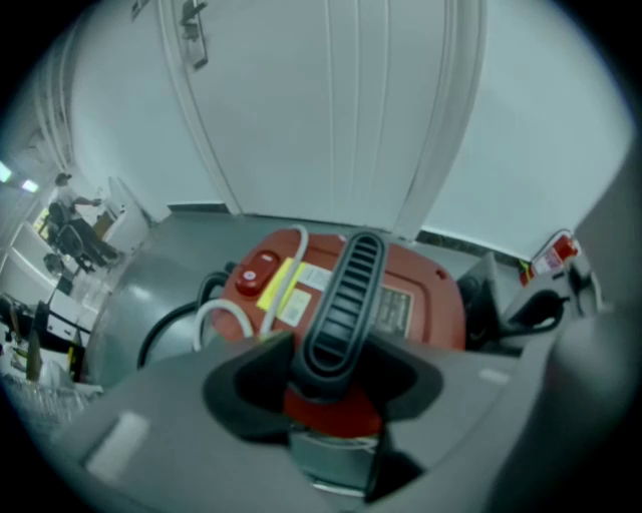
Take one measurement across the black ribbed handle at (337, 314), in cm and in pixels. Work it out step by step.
Physical size ~ 3.2 cm
Opposite edges: (318, 307), (370, 328)
Apparent size = sqrt((370 - 318)**2 + (328 - 307)**2) = 56 px
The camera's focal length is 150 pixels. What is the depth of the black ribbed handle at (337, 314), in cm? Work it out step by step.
Distance from the camera = focal length * physical size / apparent size = 150 * 3.2 / 56 = 8.6 cm
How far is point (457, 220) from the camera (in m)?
0.54
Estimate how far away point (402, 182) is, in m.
0.51
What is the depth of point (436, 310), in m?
0.11
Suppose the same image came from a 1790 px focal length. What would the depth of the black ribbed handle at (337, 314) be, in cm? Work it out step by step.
Distance from the camera = focal length * physical size / apparent size = 1790 * 3.2 / 56 = 102.3 cm
